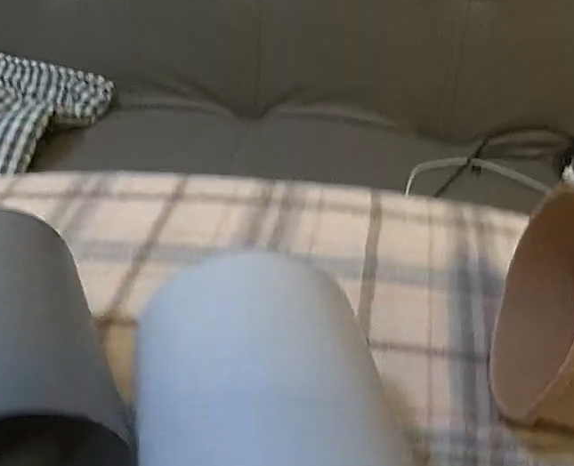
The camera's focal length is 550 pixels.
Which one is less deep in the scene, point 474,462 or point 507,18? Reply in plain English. Point 474,462 is nearer the lens.
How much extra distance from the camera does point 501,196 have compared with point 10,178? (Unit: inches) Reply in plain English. Something like 15.3 inches.
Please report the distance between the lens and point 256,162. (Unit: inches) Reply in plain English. Close to 28.5 inches.
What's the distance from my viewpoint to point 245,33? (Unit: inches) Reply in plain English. 31.3 inches, roughly.
